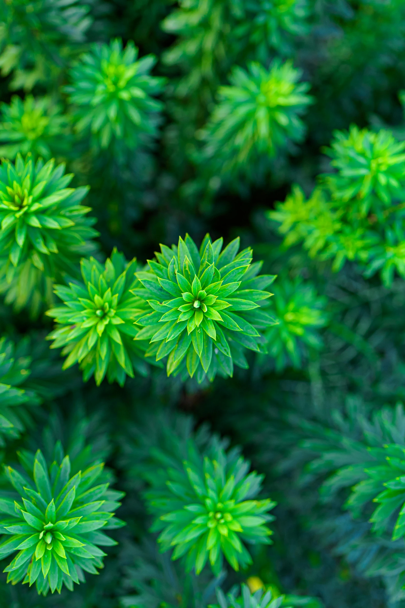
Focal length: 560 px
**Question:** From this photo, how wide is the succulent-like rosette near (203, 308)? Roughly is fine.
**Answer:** 8 centimeters

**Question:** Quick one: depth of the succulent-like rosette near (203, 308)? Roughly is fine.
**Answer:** 30 centimeters

